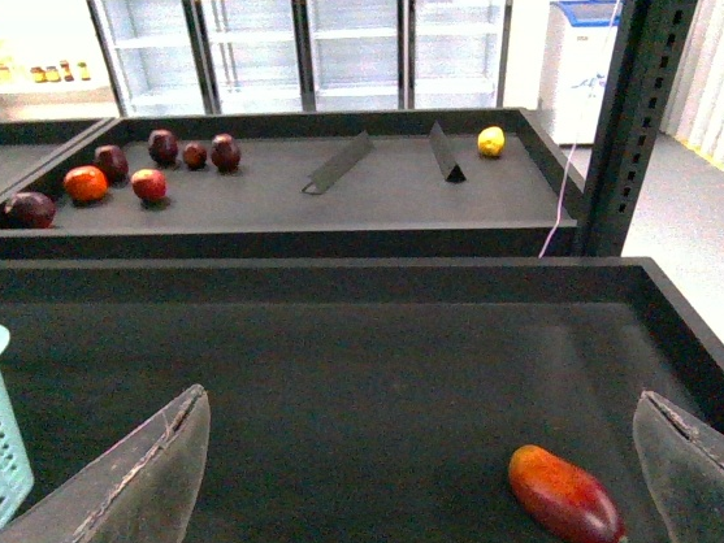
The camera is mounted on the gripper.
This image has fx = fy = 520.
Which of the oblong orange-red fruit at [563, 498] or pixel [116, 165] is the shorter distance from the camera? the oblong orange-red fruit at [563, 498]
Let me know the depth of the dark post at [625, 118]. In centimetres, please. approximately 69.9 cm
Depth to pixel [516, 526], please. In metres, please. approximately 0.490 m
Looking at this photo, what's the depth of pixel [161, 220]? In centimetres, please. approximately 111.3 cm
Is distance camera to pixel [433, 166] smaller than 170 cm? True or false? true
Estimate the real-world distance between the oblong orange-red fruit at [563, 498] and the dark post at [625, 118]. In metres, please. approximately 0.511 m
